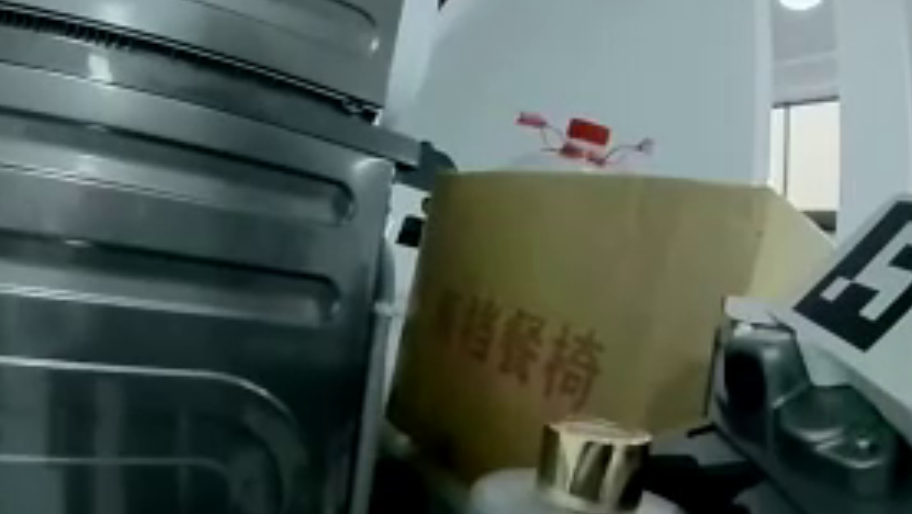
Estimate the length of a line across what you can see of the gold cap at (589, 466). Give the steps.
True size ≈ 2.8 cm
Edges: (540, 455), (637, 477)
Size in the image = √((637 - 540)² + (477 - 455)²) = 99 px
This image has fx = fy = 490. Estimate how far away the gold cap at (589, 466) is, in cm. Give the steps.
Depth = focal length · true size / size in the image = 490 · 2.8 / 99 = 13.9 cm
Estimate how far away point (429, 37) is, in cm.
53.1
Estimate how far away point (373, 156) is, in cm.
47.5
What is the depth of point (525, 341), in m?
0.62
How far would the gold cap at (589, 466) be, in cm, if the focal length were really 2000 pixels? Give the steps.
Depth = focal length · true size / size in the image = 2000 · 2.8 / 99 = 56.6 cm
